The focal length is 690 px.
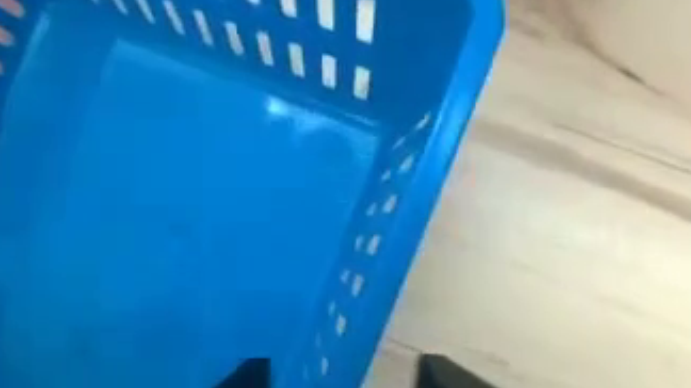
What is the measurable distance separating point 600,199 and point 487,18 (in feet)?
0.26

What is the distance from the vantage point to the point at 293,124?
164 millimetres

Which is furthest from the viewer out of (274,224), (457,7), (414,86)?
(274,224)

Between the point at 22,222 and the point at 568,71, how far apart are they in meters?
0.14

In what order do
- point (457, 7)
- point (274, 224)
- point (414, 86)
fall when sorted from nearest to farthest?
point (457, 7)
point (414, 86)
point (274, 224)

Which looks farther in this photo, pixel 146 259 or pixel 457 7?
pixel 146 259

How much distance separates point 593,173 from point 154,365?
0.367ft

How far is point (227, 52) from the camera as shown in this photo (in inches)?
6.18

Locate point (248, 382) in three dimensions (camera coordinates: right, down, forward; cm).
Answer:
(-1.3, 2.6, 9.1)

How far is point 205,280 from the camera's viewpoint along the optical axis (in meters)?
0.16

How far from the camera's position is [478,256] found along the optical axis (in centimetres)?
16.2

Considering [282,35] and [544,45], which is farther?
[544,45]

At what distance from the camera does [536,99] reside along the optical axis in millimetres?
165

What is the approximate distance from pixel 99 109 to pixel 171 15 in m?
0.03

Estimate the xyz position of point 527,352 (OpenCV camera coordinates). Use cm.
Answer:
(4.1, 3.6, 15.9)

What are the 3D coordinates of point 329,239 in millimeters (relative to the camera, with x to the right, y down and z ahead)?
(-4, 11, 160)

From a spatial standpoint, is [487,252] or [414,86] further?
[487,252]

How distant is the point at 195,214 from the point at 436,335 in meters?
0.06

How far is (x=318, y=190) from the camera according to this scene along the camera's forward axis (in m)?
0.16

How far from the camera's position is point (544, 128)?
16.4 cm

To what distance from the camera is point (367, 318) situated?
96 millimetres

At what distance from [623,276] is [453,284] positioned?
1.47 inches

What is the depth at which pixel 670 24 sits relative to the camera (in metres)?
0.17
